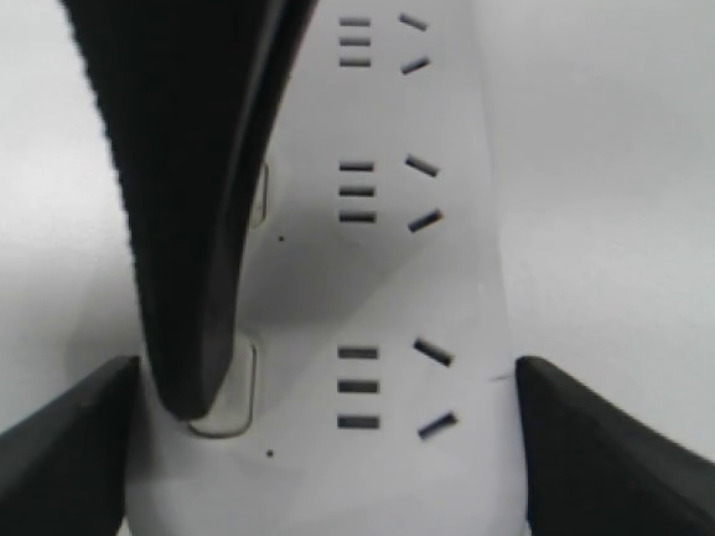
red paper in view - 0
switch (x, y) - <241, 391>
